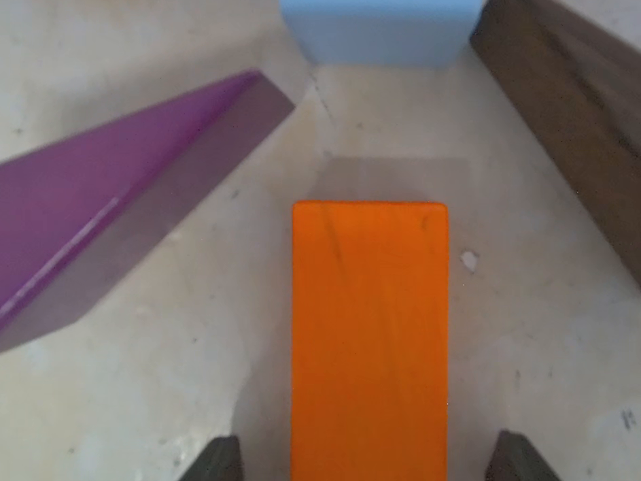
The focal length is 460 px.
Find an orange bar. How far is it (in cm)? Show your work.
Position in the image: (368, 439)
Edge pixels: (292, 384), (446, 386)
Size in pixels = √((446 − 292)² + (386 − 384)²) = 154 px
Real size ≈ 2.6 cm
Depth = focal length × real size ÷ size in pixels = 460 × 2.6 ÷ 154 = 7.8 cm
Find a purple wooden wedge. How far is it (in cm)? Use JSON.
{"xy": [28, 235], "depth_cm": 7.2}
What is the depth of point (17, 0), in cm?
9.8
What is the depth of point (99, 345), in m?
0.098
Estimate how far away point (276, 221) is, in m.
0.096
